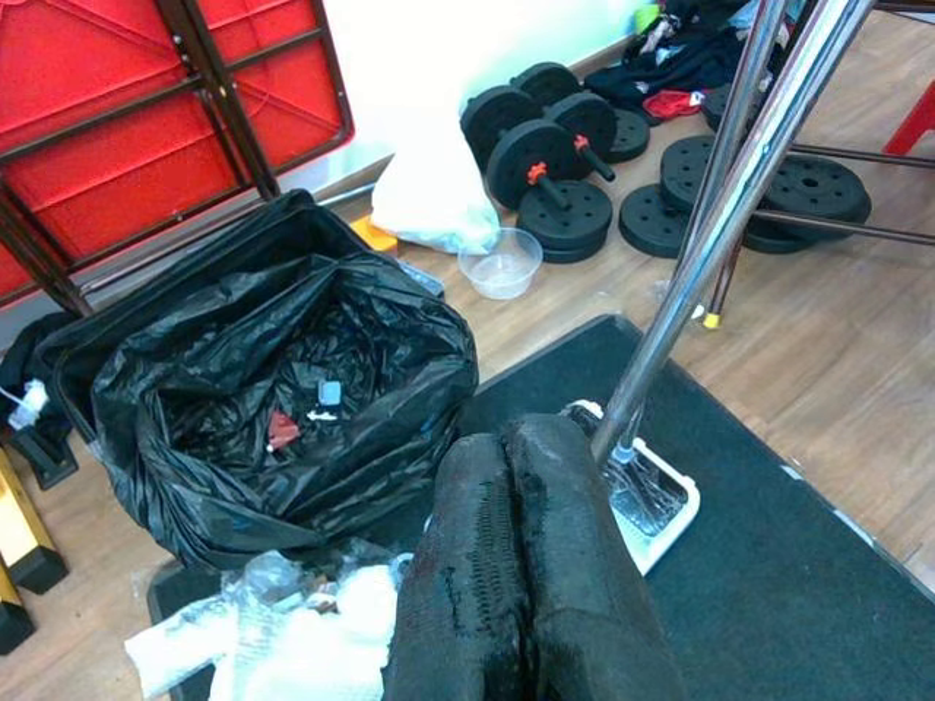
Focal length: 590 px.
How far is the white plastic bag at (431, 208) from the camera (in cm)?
112.0
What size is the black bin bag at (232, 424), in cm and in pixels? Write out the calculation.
True size ~ 46.3 cm
Endpoints: (116, 493), (441, 302)
Size in the image = sqrt((441 - 116)**2 + (493 - 302)**2) = 377 px
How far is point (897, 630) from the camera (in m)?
0.750
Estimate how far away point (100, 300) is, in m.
1.001
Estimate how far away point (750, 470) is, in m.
0.885
